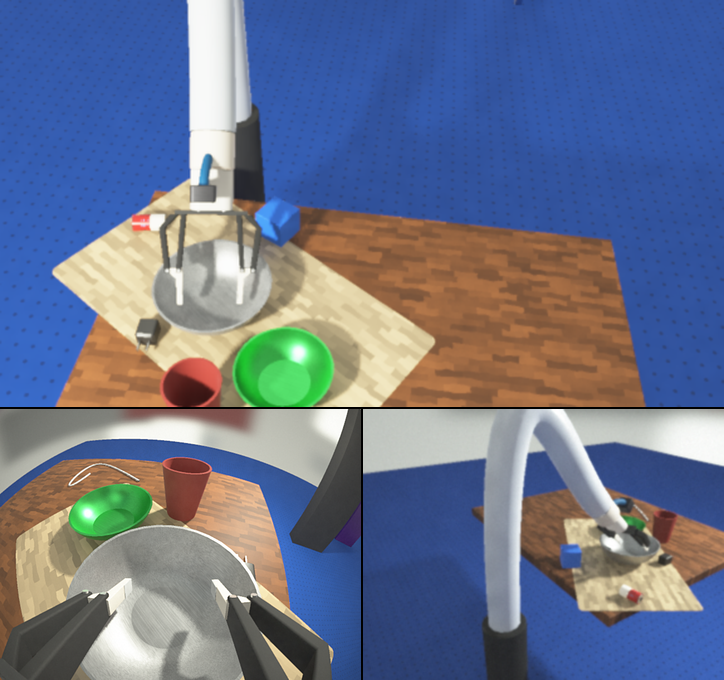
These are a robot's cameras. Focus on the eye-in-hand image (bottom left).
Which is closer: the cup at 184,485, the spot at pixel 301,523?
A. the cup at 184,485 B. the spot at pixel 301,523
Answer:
A
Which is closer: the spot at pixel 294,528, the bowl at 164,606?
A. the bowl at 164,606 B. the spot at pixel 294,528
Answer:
A
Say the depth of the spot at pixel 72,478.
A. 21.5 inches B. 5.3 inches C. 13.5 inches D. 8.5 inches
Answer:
C
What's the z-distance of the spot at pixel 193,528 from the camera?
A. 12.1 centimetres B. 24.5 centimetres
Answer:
B
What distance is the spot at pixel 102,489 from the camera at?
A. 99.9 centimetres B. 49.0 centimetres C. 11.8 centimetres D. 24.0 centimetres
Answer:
D
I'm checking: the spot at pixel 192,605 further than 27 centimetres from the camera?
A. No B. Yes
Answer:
A
